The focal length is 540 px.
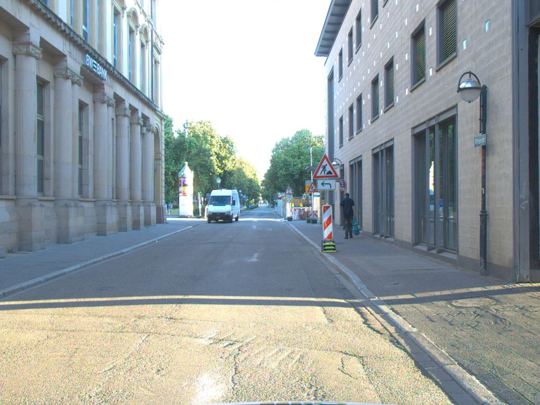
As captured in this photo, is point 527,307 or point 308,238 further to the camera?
point 308,238

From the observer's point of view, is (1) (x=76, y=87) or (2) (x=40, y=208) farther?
(1) (x=76, y=87)

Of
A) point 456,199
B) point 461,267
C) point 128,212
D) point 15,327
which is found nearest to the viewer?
point 15,327

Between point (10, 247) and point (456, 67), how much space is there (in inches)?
501

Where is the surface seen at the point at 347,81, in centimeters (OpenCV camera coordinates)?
(407, -604, 2849)

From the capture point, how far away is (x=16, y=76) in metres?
16.3

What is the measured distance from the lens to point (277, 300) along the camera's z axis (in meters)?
8.75

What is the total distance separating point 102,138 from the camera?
23.9 m

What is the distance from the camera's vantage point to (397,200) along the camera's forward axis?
17747 millimetres

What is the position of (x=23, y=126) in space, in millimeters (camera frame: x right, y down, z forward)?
(-7341, -2170, 16289)

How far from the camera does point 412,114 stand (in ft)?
51.9

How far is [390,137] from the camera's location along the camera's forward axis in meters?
18.7

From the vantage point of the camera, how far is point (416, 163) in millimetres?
15795

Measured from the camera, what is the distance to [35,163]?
1661 cm

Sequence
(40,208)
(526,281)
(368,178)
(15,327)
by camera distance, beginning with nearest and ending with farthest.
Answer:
1. (15,327)
2. (526,281)
3. (40,208)
4. (368,178)

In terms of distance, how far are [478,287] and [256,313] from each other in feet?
12.9

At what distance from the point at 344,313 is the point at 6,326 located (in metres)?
4.56

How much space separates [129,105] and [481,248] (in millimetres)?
21550

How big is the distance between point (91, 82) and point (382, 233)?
13.6m

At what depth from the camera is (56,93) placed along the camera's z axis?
19.3 metres

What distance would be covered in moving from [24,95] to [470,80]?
41.2 feet

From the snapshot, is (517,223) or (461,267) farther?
(461,267)

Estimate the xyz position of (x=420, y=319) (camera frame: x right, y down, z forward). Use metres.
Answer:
(2.02, 1.48, 7.27)
